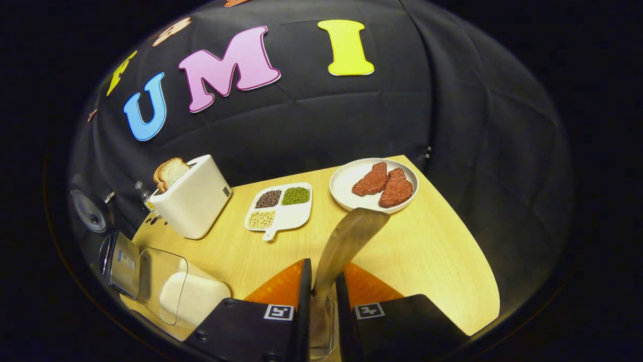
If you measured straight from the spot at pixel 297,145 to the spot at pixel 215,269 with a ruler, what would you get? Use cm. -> The Euclidean distance from the spot at pixel 297,145 to the spot at pixel 215,269 measures 49.4 cm.
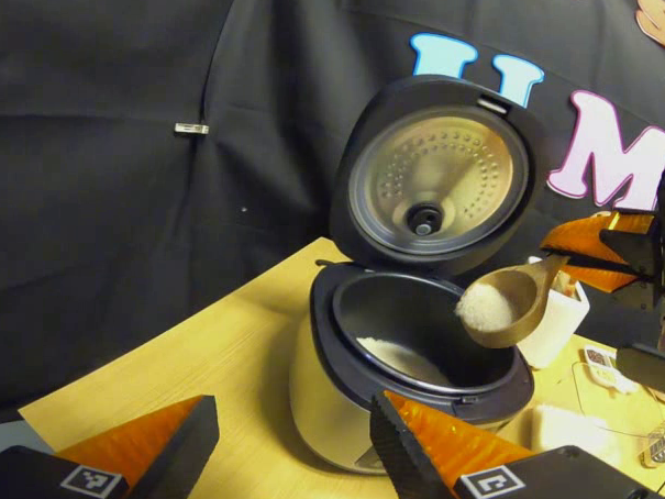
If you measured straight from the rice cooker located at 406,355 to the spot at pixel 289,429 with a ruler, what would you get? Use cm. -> The Euclidean distance from the rice cooker located at 406,355 to the spot at pixel 289,429 measures 18.5 cm.
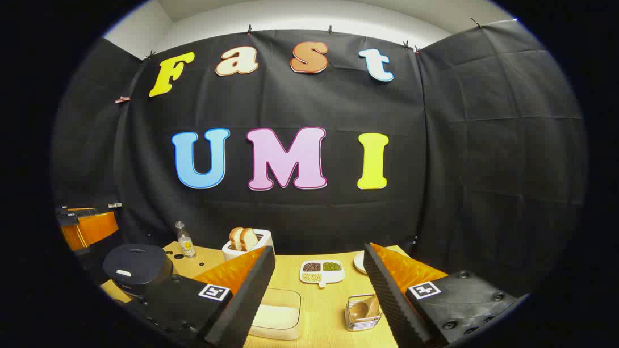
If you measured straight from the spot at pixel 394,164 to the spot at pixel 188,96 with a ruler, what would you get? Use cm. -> The Euclidean distance from the spot at pixel 394,164 to the spot at pixel 188,96 measures 115.3 cm.
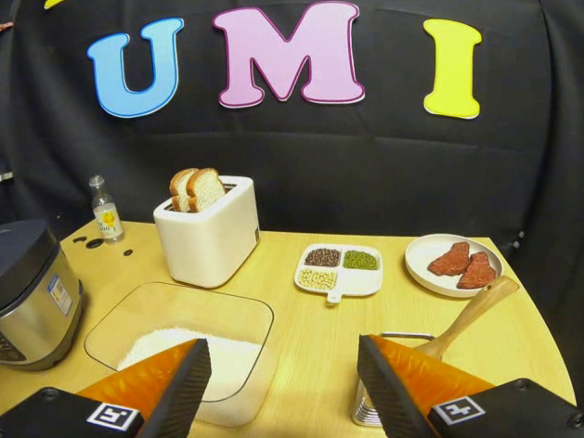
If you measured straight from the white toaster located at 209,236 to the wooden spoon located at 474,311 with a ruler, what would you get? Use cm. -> The Euclidean distance from the white toaster located at 209,236 to the wooden spoon located at 474,311 measures 39.5 cm.
